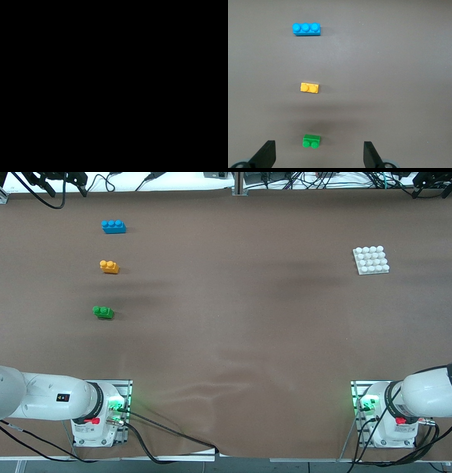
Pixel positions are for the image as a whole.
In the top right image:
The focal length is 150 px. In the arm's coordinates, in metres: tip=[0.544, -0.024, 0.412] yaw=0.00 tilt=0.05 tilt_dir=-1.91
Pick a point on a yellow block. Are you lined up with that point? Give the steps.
Yellow block: pixel (309, 87)
Spot straight below the gripper: (329, 89)
Offset right in the image ≈ -0.067 m
Offset up in the image ≈ 0.012 m
Image right, in the arm's axes = (cos(yaw), sin(yaw)) = (cos(0.00), sin(0.00)) = (1.000, 0.000)
Image up, in the arm's axes = (-sin(yaw), cos(yaw)) = (0.000, 1.000)
Move = offset right * image right + offset up * image up = -0.067 * (1.000, 0.000) + 0.012 * (0.000, 1.000) = (-0.067, 0.012) m
Target = tip + move = (0.544, -0.024) + (-0.067, 0.012) = (0.477, -0.012) m
Distance to move = sqrt((-0.067)^2 + 0.012^2) = 0.068 m
Lined up (within 0.02 m)? 0.068 >= 0.02, so no
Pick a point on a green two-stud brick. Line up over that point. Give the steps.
Green two-stud brick: pixel (311, 141)
Spot straight below the gripper: (329, 89)
Offset right in the image ≈ -0.069 m
Offset up in the image ≈ -0.192 m
Image right, in the arm's axes = (cos(yaw), sin(yaw)) = (cos(0.00), sin(0.00)) = (1.000, 0.000)
Image up, in the arm's axes = (-sin(yaw), cos(yaw)) = (0.000, 1.000)
Move = offset right * image right + offset up * image up = -0.069 * (1.000, 0.000) + (-0.192) * (0.000, 1.000) = (-0.069, -0.192) m
Target = tip + move = (0.544, -0.024) + (-0.069, -0.192) = (0.475, -0.216) m
Distance to move = sqrt((-0.069)^2 + (-0.192)^2) = 0.204 m
Already lined up (within 0.02 m)? 0.204 >= 0.02, so no
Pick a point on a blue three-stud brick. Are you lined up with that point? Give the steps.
Blue three-stud brick: pixel (306, 29)
Spot straight below the gripper: (329, 89)
Offset right in the image ≈ -0.075 m
Offset up in the image ≈ 0.216 m
Image right, in the arm's axes = (cos(yaw), sin(yaw)) = (cos(0.00), sin(0.00)) = (1.000, 0.000)
Image up, in the arm's axes = (-sin(yaw), cos(yaw)) = (0.000, 1.000)
Move = offset right * image right + offset up * image up = -0.075 * (1.000, 0.000) + 0.216 * (0.000, 1.000) = (-0.075, 0.216) m
Target = tip + move = (0.544, -0.024) + (-0.075, 0.216) = (0.469, 0.192) m
Distance to move = sqrt((-0.075)^2 + 0.216^2) = 0.229 m
Lined up (within 0.02 m)? 0.229 >= 0.02, so no
